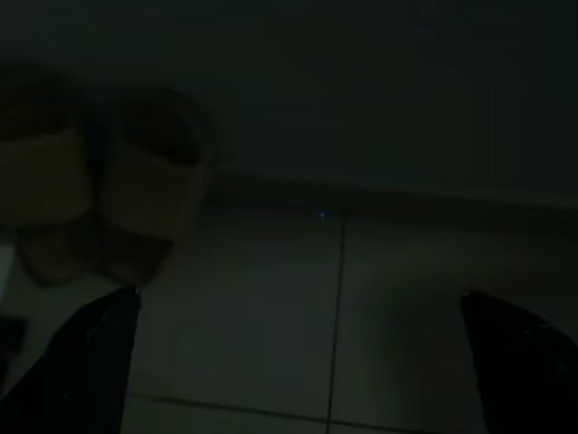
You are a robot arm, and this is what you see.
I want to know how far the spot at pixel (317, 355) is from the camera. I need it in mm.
Around 708 millimeters
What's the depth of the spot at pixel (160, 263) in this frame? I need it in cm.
Around 70.8 centimeters
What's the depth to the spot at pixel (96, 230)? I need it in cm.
Around 62.7 centimeters
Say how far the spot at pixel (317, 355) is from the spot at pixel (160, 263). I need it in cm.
Around 23.1 centimeters
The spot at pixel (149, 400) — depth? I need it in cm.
Around 66.6 centimeters
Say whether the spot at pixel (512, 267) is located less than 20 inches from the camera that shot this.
No
